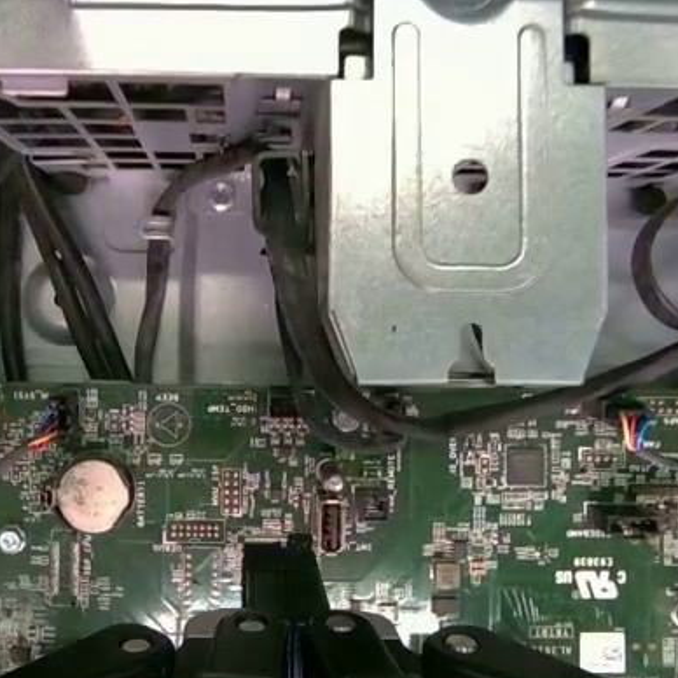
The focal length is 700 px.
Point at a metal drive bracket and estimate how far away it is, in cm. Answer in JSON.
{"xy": [463, 158], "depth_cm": 11.9}
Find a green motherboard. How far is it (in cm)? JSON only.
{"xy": [533, 533], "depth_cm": 19.7}
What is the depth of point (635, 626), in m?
0.197
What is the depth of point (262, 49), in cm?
12.1
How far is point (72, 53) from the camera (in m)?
0.120
